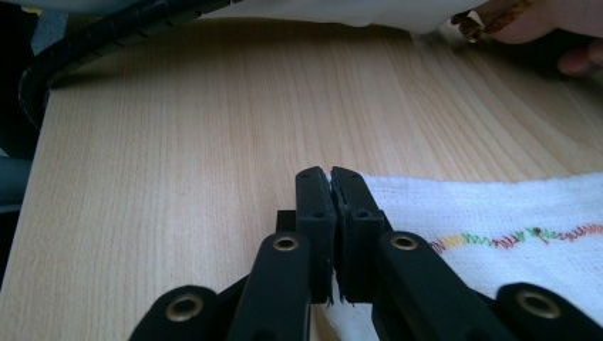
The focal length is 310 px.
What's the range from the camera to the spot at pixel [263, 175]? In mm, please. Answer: about 134 millimetres
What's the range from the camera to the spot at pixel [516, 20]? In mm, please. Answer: about 154 millimetres
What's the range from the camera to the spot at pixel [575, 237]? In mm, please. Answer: about 129 millimetres
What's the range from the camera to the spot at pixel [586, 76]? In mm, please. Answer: about 178 millimetres
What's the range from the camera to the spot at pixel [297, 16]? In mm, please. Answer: about 155 millimetres
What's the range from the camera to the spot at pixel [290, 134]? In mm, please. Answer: about 146 millimetres
